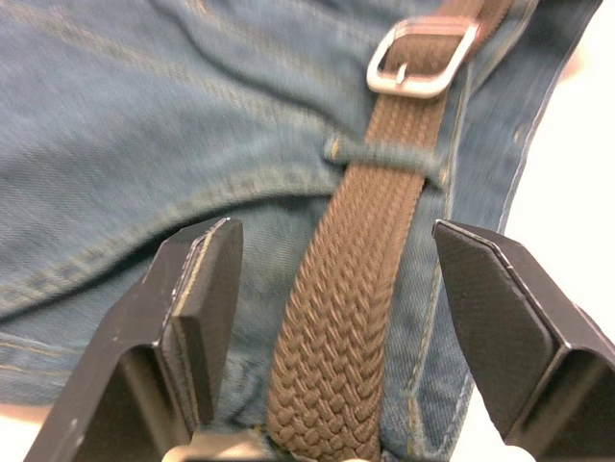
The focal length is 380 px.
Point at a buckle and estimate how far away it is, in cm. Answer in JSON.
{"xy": [424, 87], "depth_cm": 15.5}
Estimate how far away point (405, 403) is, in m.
0.106
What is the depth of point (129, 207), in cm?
12.4
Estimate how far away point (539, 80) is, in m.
0.184
